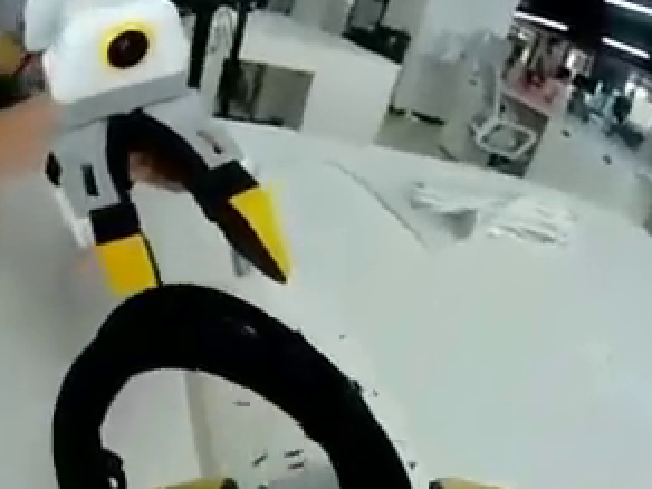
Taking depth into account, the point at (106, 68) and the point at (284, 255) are 138 mm apart.
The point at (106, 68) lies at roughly 218 mm from the camera.
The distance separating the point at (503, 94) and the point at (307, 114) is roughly 1905 mm.
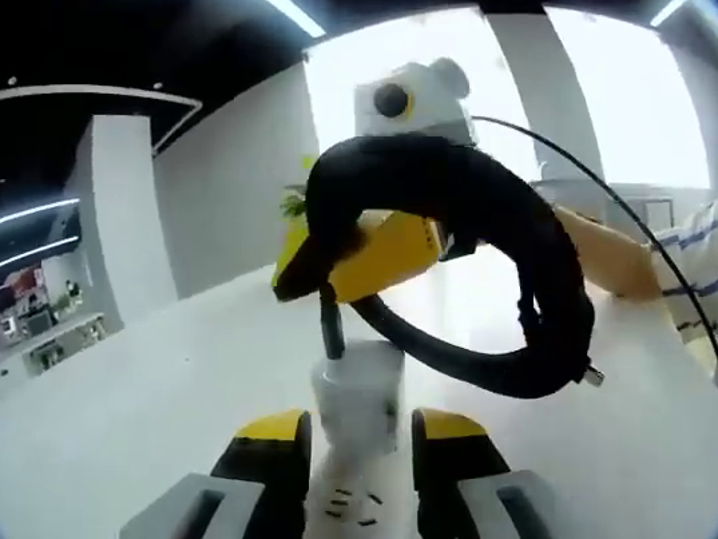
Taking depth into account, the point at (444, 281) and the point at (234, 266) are 2531 mm apart.
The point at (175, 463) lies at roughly 140 mm from the camera.
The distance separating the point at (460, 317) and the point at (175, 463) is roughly 324 mm.
